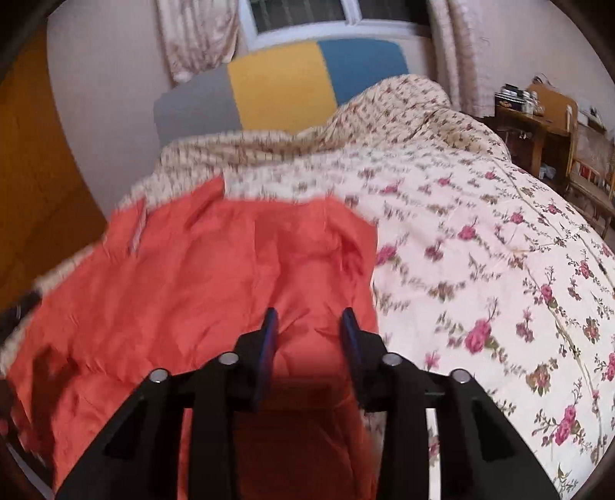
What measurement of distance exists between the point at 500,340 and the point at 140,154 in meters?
1.68

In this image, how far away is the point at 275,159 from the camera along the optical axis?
0.83m

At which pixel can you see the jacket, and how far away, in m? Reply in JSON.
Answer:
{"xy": [191, 269], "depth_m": 0.208}

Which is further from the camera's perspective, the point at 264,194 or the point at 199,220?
the point at 264,194

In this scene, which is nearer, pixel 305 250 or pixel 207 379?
pixel 207 379

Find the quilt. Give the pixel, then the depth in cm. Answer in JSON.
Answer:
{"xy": [480, 250], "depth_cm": 18.9}

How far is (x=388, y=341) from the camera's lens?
0.15 m

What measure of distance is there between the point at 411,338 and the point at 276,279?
104 mm

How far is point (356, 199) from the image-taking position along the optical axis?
11.22 inches

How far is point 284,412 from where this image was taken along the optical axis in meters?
0.11

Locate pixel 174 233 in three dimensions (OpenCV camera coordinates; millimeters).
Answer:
(-167, -32, 265)

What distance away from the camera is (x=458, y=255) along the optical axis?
7.53 inches

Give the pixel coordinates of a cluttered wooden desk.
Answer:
[538, 123]

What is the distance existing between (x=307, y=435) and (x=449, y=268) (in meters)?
0.17

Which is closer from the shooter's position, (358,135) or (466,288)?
(466,288)

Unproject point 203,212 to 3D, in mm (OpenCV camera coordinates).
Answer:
(-132, -58, 280)

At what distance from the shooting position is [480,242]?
19.7cm

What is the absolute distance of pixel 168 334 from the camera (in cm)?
14.7

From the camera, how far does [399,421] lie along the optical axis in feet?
0.16

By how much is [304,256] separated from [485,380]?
0.524 ft
